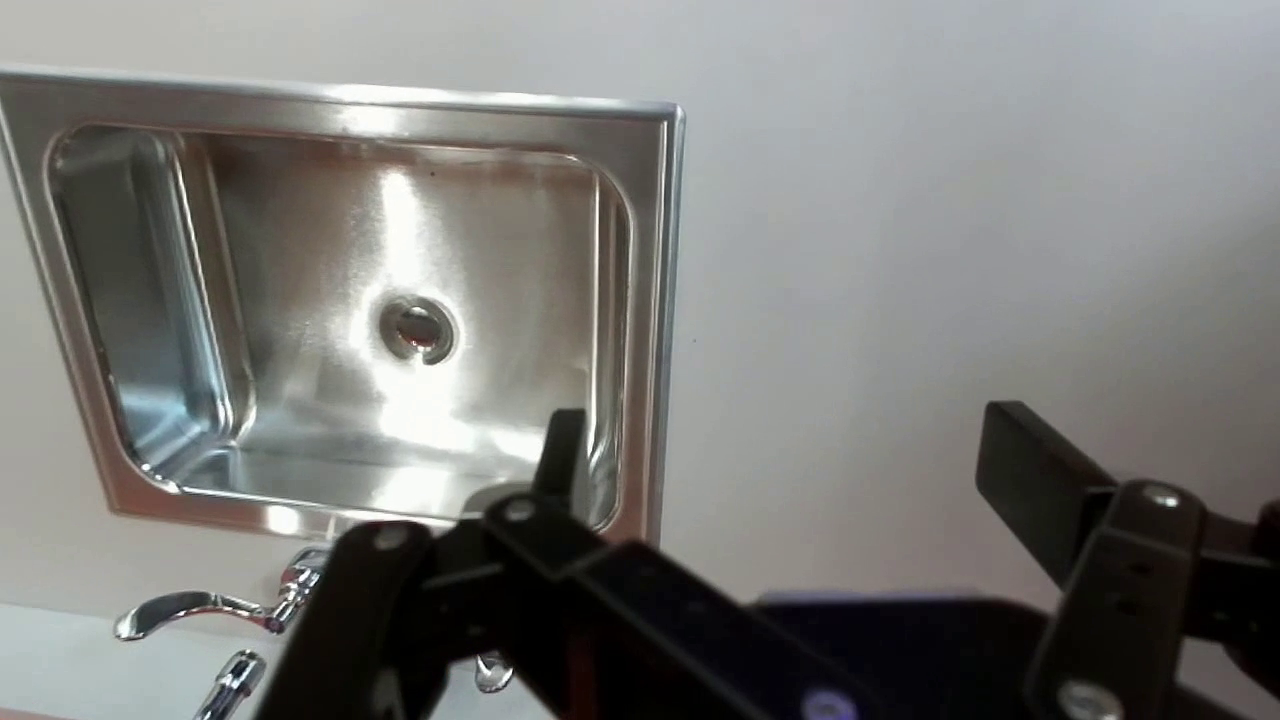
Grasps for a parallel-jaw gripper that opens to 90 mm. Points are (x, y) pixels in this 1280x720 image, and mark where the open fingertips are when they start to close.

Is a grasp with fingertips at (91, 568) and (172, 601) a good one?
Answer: No

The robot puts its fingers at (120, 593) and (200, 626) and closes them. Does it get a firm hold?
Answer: Yes

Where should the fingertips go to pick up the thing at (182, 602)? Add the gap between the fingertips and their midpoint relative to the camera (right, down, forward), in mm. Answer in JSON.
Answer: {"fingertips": [[241, 622], [245, 573]], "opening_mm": 55, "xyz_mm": [-324, 190, 591]}

